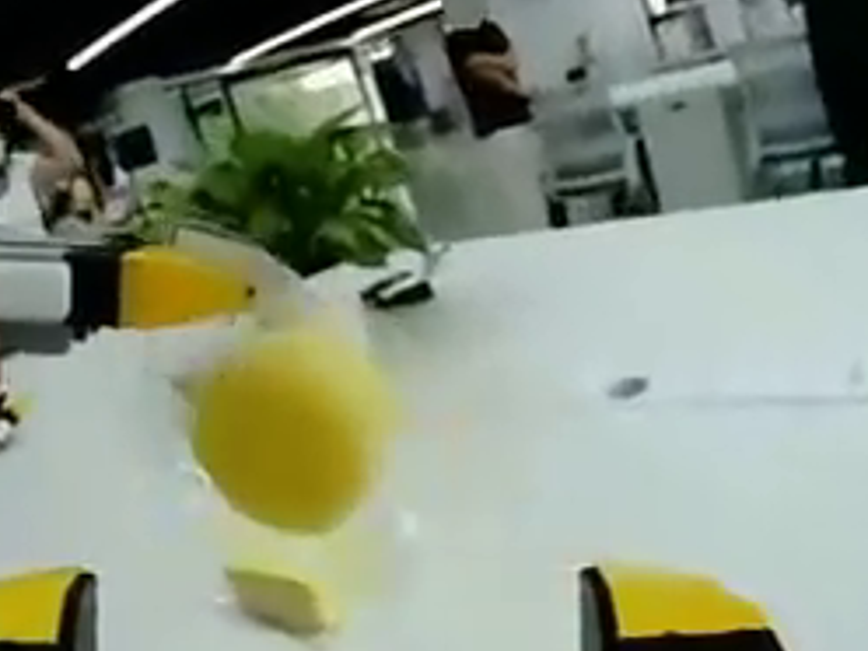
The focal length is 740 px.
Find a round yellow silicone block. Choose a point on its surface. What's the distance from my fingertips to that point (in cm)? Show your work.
Where the fingertips would meet: pixel (399, 553), depth ≈ 12.8 cm
Round yellow silicone block: pixel (288, 421), depth ≈ 26.3 cm
Forward = object depth − fingertip depth = 26.3 − 12.8 = 13.5 cm
Right of the fingertips ≈ -2.9 cm
Down from the fingertips ≈ 0.6 cm
Straight-line distance = √(forward² + right² + down²) = √(13.5² + (-2.9)² + 0.6²) = 13.8 cm
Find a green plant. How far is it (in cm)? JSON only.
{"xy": [313, 197], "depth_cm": 90.9}
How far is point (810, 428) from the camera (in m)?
0.453
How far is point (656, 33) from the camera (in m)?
5.382
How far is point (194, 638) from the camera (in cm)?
46.9
